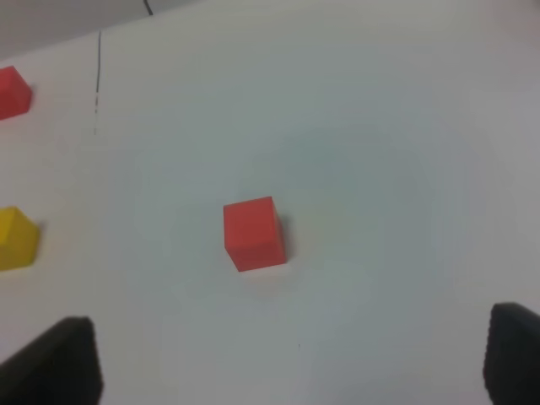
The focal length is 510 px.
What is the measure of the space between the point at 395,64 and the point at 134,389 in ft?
1.35

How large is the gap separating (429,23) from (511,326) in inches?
21.75

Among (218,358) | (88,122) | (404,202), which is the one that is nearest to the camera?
(218,358)

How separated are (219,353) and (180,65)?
1.244 feet

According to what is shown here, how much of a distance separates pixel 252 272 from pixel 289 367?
87mm

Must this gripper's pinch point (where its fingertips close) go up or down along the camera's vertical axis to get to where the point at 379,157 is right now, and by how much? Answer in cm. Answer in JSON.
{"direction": "up", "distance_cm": 7.6}

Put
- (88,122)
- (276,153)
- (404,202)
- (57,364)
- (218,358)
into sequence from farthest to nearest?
(88,122) > (276,153) > (404,202) > (218,358) > (57,364)

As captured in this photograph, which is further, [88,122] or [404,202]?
[88,122]

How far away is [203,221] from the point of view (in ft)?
1.53

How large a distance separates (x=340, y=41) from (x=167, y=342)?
1.296 ft

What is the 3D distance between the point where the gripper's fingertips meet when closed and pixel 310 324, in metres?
0.27

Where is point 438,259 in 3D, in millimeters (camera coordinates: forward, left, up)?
(396, -132, -42)

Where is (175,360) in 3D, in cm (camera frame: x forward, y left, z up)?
(38.6, 7.0, -11.7)

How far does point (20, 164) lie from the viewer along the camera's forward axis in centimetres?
55.8

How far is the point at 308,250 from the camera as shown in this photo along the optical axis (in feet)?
1.40

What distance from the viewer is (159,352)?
0.39m

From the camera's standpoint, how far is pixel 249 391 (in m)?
0.36

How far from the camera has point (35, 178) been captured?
0.54m

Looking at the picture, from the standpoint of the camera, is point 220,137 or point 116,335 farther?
point 220,137

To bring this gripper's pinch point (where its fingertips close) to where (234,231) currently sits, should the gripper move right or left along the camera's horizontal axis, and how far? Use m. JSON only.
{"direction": "left", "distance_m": 0.031}

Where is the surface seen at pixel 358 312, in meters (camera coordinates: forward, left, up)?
(0.382, -0.067, -0.080)

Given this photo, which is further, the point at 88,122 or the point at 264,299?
the point at 88,122

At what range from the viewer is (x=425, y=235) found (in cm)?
41.1

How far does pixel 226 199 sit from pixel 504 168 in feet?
0.80

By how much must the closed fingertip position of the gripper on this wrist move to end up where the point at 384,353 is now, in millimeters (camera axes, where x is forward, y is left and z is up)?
(240, -77, -73)

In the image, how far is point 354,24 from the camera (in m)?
0.61

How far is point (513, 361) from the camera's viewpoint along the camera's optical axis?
106 millimetres
